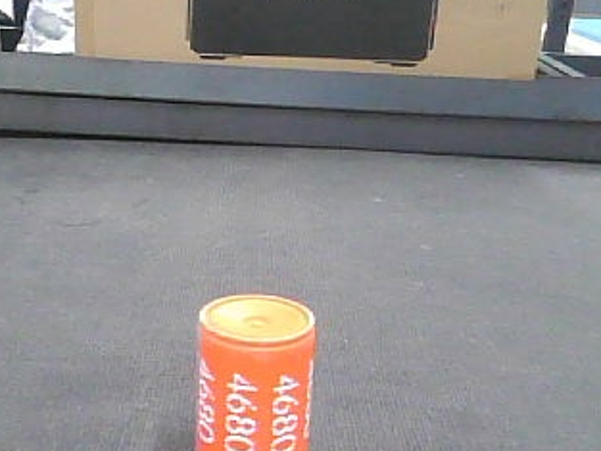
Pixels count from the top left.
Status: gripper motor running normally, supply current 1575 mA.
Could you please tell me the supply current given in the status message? The supply current is 1575 mA.
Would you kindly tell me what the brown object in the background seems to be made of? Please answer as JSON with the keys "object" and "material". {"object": "brown object in the background", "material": "cardboard"}
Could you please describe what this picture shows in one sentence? An orange cylinder printed with white numbers stands on a dark grey textured surface, with a dark raised edge and a brown box-like object with a black panel behind it.
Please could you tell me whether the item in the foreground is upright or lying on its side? It is upright.
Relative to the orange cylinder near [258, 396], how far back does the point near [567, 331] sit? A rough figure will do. 0.23 m
